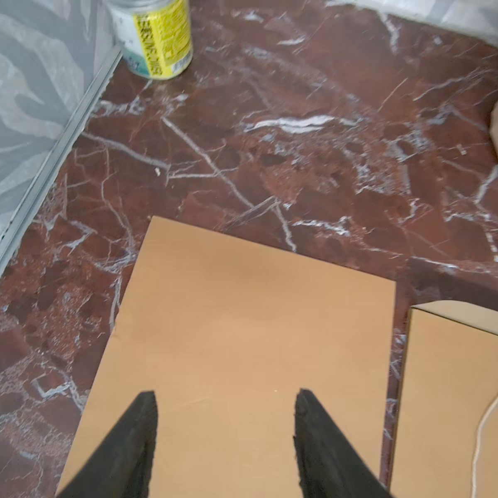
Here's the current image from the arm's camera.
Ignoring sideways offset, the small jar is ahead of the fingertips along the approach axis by 26.0 centimeters.
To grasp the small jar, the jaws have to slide left.
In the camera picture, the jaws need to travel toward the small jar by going up.
